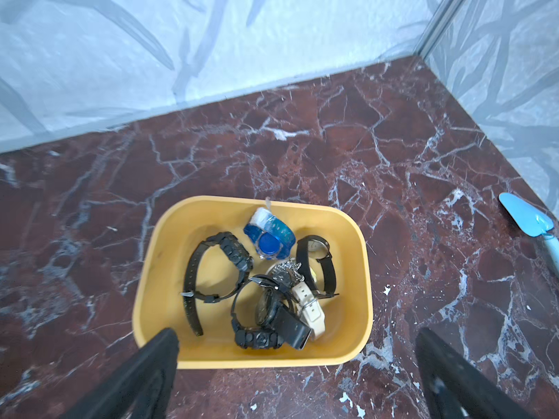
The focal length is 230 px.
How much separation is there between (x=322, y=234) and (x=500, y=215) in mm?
357

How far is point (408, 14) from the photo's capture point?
0.501 m

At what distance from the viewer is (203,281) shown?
0.311 meters

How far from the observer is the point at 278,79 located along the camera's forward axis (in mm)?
477

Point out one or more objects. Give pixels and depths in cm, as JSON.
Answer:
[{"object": "storage box", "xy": [255, 357], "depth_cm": 24.0}]

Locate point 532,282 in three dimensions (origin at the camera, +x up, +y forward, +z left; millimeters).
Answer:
(-116, 360, -426)

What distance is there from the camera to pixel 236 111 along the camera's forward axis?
0.427 metres

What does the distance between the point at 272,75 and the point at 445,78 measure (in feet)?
1.521

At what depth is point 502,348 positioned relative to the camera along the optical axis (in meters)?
0.316

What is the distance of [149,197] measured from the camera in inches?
13.78

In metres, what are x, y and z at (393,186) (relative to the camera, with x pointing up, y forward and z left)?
(0.039, 0.404, -0.205)

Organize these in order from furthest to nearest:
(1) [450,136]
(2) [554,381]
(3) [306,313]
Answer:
1. (1) [450,136]
2. (2) [554,381]
3. (3) [306,313]

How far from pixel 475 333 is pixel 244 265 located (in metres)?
0.347

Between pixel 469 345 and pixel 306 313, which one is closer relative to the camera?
pixel 306 313

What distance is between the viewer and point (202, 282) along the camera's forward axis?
31.0cm

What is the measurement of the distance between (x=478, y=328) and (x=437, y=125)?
370mm

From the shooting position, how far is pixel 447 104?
19.94 inches

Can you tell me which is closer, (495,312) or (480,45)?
(495,312)
